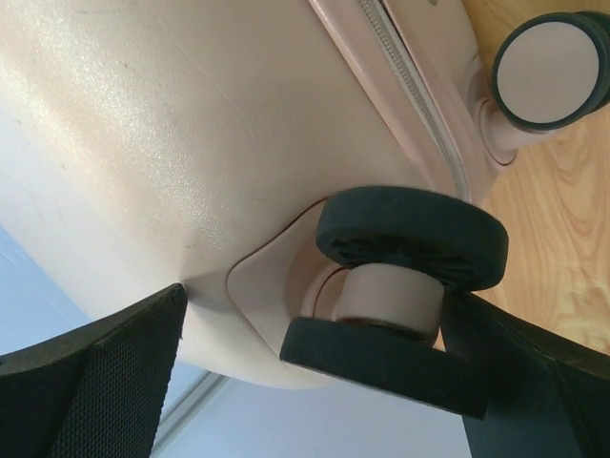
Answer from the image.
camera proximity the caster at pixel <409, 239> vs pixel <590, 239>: the caster at pixel <409, 239>
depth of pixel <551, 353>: 3 inches
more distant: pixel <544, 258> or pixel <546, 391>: pixel <544, 258>
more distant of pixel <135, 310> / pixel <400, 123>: pixel <400, 123>
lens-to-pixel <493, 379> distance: 4 inches
